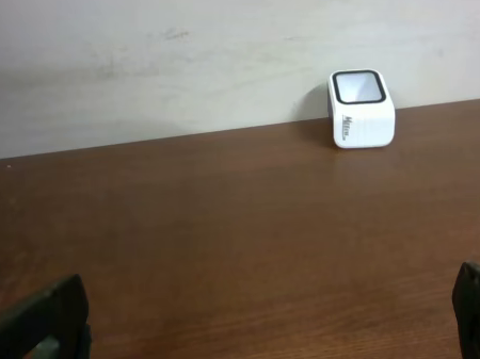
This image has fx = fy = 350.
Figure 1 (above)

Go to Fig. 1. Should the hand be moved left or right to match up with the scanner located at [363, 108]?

Right

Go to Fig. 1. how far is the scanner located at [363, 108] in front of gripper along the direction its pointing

420 millimeters

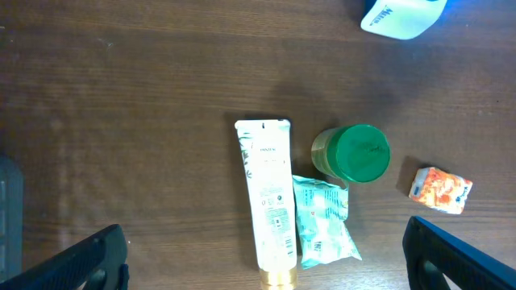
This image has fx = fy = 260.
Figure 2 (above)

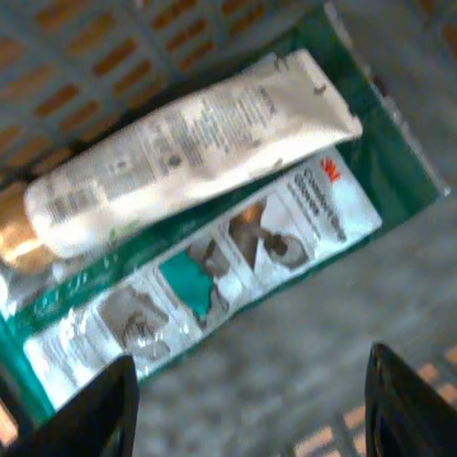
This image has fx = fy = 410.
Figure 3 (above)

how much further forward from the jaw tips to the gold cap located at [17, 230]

132 millimeters

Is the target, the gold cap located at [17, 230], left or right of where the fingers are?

Left

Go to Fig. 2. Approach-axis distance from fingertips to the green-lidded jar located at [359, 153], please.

186 millimeters

